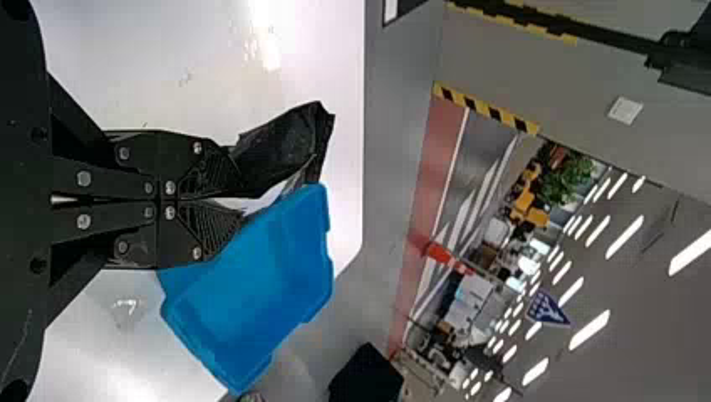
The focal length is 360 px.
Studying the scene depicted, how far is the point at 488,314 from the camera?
8624mm

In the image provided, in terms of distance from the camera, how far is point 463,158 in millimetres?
4390

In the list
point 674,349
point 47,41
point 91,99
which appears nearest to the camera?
point 47,41

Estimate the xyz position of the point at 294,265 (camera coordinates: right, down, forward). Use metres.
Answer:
(-0.111, 0.119, 0.657)

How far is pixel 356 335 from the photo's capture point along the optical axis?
4.500 m

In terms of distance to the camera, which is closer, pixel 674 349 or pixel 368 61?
pixel 368 61

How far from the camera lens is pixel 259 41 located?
373mm

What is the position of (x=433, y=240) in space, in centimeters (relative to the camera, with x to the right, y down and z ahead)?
(111.7, 58.9, 523.9)

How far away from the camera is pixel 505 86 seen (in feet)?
7.644

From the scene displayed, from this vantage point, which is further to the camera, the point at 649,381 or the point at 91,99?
the point at 649,381

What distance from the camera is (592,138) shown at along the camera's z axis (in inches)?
85.30

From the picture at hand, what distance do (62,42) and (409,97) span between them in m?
2.416

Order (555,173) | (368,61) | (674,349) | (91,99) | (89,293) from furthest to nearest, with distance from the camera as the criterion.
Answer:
(555,173)
(674,349)
(368,61)
(89,293)
(91,99)

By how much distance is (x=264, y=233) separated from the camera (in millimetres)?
547

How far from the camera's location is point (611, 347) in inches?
174.07

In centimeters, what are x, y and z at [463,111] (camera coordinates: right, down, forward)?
(105.7, -86.9, 355.8)

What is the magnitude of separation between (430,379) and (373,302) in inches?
153.83

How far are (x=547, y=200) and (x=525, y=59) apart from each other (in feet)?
27.752

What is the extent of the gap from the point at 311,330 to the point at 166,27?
10.369 ft

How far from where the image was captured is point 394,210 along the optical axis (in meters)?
3.396

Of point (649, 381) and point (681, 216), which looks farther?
point (681, 216)

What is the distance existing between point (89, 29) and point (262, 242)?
0.355 meters

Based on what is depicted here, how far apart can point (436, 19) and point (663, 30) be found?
117.6 cm
